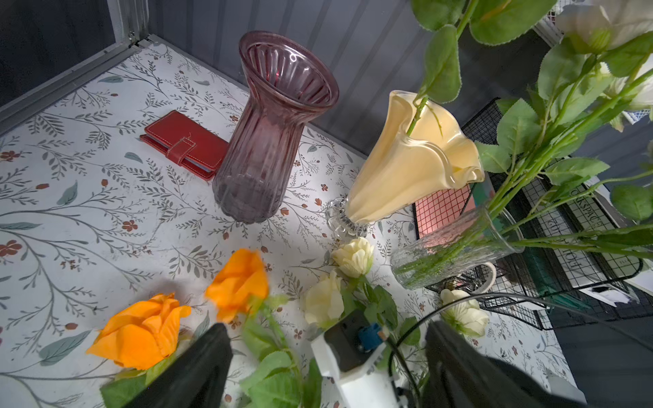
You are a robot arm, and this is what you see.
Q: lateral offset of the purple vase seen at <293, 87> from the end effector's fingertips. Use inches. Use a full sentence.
The side offset from the fingertips to the purple vase seen at <293, 87> works out to 1.4 in to the left.
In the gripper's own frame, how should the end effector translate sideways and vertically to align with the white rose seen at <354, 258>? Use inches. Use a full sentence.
It's 1.7 in to the right and 5.4 in down in the gripper's frame.
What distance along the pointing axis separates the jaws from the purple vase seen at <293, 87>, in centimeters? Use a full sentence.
The axial distance from the jaws to the purple vase seen at <293, 87> is 21.8 cm.
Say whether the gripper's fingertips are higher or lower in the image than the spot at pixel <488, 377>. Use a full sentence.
The gripper's fingertips are higher in the image.
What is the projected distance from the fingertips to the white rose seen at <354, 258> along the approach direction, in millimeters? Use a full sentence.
In the pointing direction, the distance still to close between the jaws and the white rose seen at <354, 258> is 213 mm.
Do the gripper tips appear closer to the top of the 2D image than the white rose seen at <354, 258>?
No.
